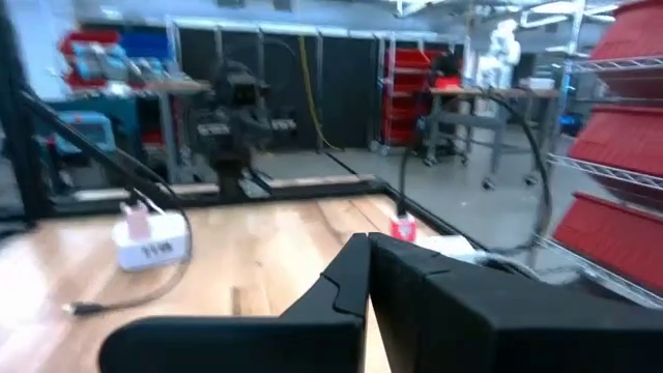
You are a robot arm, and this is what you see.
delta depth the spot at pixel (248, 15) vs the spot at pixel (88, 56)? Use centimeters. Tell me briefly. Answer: 196 centimetres, approximately.
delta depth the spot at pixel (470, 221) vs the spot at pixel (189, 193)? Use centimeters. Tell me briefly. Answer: 186 centimetres, approximately.
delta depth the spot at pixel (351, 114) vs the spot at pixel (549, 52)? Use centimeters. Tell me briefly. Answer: 156 centimetres, approximately.
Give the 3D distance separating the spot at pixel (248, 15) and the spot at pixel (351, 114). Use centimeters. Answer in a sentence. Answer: That's roughly 188 centimetres.
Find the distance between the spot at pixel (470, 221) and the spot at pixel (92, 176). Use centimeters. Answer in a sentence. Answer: It's about 277 centimetres.
